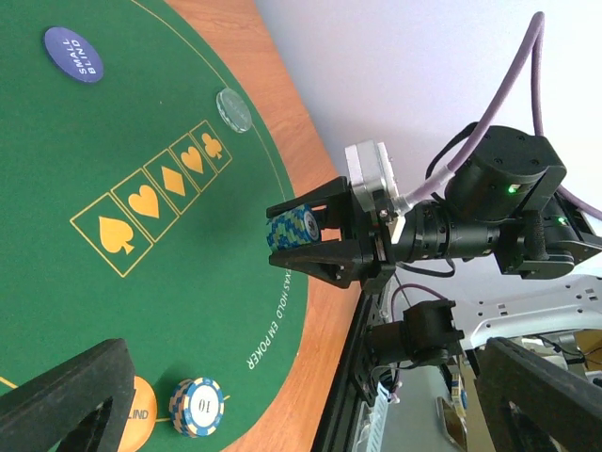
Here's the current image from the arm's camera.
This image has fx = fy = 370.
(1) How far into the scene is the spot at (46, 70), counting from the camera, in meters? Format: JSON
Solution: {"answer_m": 0.278}
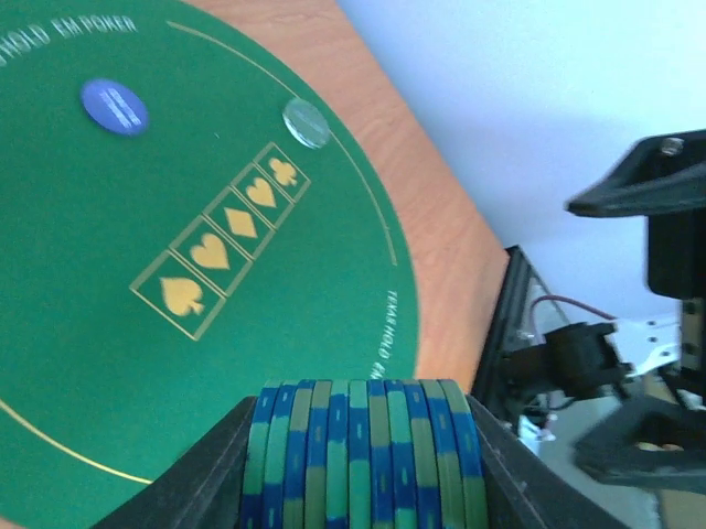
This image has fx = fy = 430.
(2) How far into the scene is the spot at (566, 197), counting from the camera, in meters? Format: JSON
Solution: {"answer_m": 0.743}
